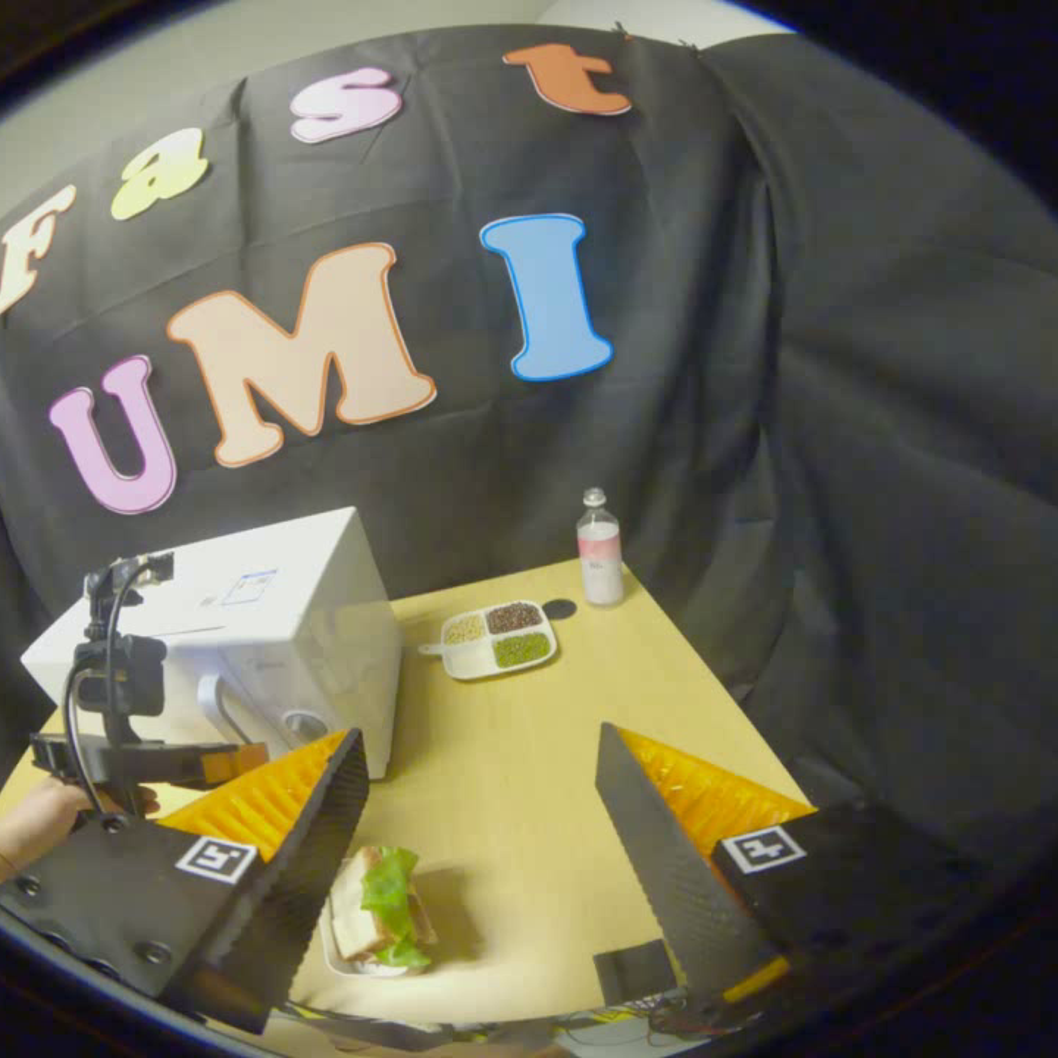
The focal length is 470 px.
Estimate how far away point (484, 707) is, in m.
0.547
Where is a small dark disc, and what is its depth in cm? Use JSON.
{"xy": [560, 610], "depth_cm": 70.1}
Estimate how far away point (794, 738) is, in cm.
88.8
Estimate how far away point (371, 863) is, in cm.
27.0
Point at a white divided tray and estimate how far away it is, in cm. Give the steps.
Pixel: (497, 641)
Edges: (437, 654), (553, 628)
Apparent span = √((553 − 437)² + (654 − 628)²) = 119 px
Actual span ≈ 16.9 cm
Distance = focal length × actual span / apparent span = 470 × 16.9 / 119 = 66.7 cm
